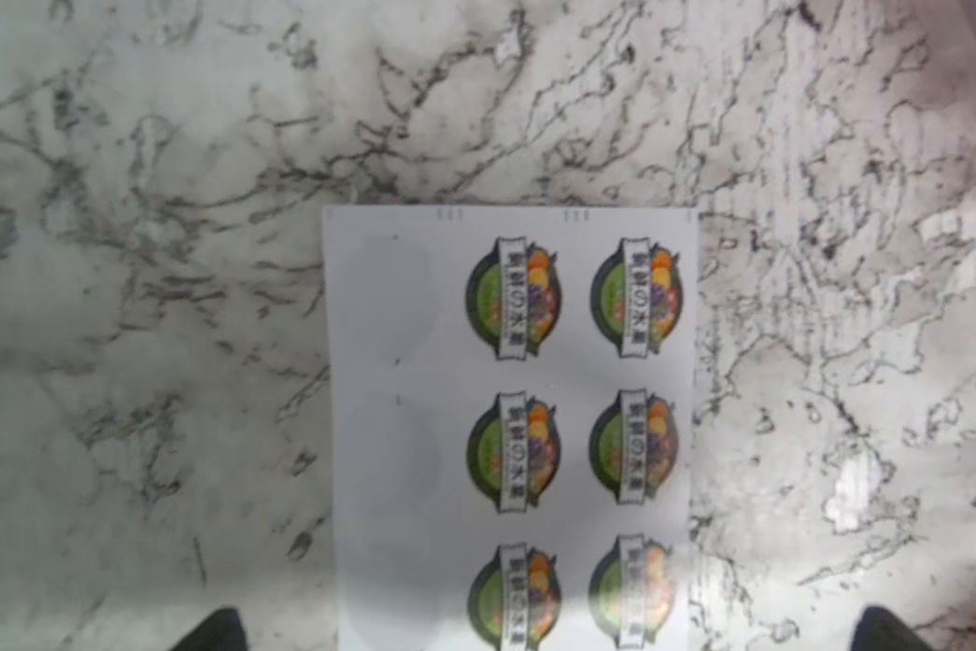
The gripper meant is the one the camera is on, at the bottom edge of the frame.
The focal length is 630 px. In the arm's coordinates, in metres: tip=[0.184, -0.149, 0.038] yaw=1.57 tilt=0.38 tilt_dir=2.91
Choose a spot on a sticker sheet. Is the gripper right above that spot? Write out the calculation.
Sticker sheet: pixel (512, 323)
Where the gripper would land: (522, 531)
Offset right in the image ~ -0.002 m
Offset up in the image ~ 0.040 m
Image right, in the arm's axes = (cos(yaw), sin(yaw)) = (cos(1.57), sin(1.57)) = (0.001, 1.000)
Image up, in the arm's axes = (-sin(yaw), cos(yaw)) = (-1.000, 0.001)
Move = offset right * image right + offset up * image up = -0.002 * (0.001, 1.000) + 0.040 * (-1.000, 0.001) = (-0.040, -0.002) m
New position = tip + move = (0.184, -0.149) + (-0.040, -0.002) = (0.144, -0.151) m
Distance to move = sqrt((-0.040)**2 + (-0.002)**2) = 0.040 m
Lined up (within 0.02 m)? 0.040 >= 0.02, so no
